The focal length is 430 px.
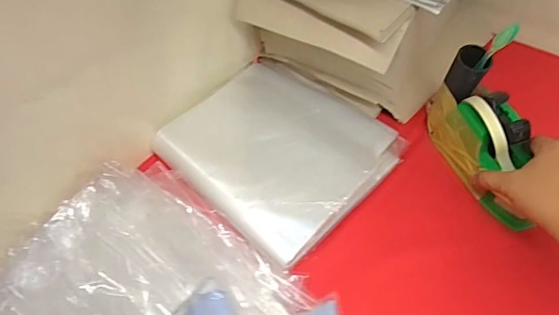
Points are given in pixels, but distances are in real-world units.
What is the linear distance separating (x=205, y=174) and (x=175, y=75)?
0.422 feet

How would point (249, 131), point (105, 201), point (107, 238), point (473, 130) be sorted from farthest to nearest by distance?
1. point (249, 131)
2. point (473, 130)
3. point (105, 201)
4. point (107, 238)

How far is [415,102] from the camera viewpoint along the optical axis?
0.589 meters

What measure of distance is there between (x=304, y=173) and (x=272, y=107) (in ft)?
0.371

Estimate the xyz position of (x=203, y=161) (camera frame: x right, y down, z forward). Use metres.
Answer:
(-0.092, 0.005, 0.517)

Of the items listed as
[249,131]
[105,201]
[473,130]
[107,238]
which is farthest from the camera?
[249,131]

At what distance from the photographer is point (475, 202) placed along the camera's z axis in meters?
0.507

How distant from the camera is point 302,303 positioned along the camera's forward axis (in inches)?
15.01

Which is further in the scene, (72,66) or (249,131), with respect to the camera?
(249,131)

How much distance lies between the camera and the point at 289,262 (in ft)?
1.487

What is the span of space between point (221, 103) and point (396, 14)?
249mm

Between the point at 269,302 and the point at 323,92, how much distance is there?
0.318 metres

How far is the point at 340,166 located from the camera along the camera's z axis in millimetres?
519

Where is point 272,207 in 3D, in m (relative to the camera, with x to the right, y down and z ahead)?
(-0.008, 0.055, 0.477)

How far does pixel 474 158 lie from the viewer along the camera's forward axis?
500 mm

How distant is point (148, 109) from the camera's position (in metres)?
0.518

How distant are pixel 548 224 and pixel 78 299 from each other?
43.5 centimetres

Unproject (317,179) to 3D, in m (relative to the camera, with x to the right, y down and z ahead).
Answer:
(0.045, 0.026, 0.506)

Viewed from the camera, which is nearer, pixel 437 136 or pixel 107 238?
pixel 107 238

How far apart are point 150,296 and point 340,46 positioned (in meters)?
0.331

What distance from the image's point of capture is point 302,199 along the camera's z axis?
0.478 metres

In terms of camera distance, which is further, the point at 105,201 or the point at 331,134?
the point at 331,134

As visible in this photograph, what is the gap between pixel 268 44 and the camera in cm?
61.8
